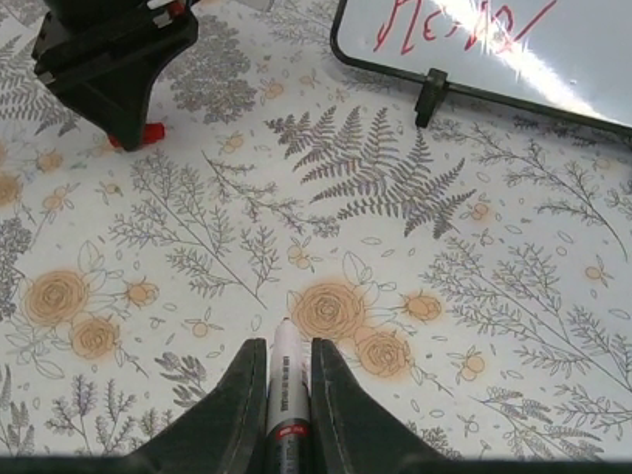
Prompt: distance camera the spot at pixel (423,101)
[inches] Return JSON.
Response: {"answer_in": 16.9}

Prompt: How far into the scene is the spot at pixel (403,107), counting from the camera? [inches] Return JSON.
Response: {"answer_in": 18.0}

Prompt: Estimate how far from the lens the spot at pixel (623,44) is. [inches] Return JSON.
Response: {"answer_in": 15.8}

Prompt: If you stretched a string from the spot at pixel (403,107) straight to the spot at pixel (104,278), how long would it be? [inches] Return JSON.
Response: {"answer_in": 9.6}

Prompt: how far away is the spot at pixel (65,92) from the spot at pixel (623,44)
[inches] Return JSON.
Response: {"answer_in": 14.0}

